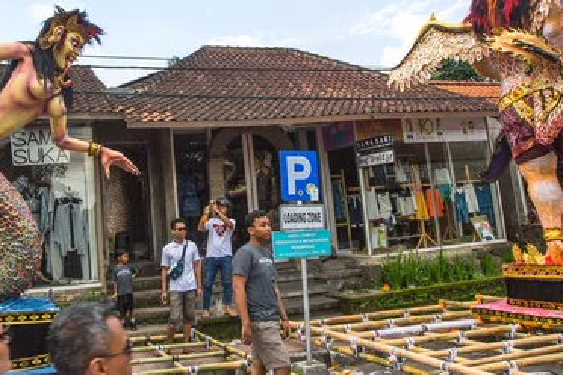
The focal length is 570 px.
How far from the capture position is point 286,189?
634cm

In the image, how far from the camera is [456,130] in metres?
12.9

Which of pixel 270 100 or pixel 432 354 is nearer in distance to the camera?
pixel 432 354

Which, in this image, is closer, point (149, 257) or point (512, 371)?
point (512, 371)

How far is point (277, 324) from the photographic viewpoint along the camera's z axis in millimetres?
4492

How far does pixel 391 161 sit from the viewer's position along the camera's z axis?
11.3 m

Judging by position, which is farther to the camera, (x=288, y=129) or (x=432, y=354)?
(x=288, y=129)

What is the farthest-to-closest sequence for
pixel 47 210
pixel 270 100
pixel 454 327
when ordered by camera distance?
pixel 270 100 → pixel 47 210 → pixel 454 327

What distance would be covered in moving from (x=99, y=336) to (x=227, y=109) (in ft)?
31.2

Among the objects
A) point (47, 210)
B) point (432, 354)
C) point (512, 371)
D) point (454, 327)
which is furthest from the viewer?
point (47, 210)

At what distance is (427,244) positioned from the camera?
1272cm

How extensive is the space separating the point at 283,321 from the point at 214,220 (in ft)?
13.9

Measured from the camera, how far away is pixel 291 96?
481 inches

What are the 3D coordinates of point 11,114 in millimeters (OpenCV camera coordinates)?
(-2476, -673, 5075)

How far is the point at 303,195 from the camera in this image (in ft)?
20.9

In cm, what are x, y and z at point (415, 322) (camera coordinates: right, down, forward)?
(171, 173, 744)

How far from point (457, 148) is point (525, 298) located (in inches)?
259

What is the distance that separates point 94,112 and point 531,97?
23.2 feet

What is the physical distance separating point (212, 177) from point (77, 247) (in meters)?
2.94

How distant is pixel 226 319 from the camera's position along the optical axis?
8960 millimetres

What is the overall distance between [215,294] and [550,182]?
542cm

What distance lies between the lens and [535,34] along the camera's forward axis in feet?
23.4

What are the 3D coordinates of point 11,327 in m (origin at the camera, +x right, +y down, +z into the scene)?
(-2.27, 1.18, 4.69)
